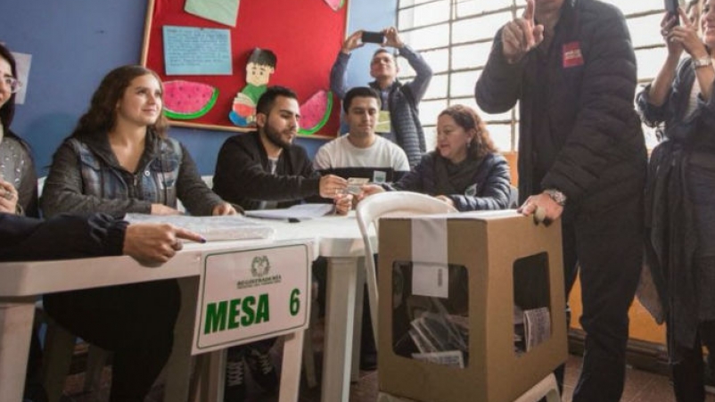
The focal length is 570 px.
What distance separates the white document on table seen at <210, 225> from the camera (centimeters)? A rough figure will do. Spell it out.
One hundred fifty centimetres.
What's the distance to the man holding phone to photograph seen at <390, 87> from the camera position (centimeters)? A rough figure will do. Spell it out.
Three hundred forty centimetres.
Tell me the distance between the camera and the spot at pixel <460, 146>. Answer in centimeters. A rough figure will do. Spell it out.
Two hundred forty-nine centimetres.
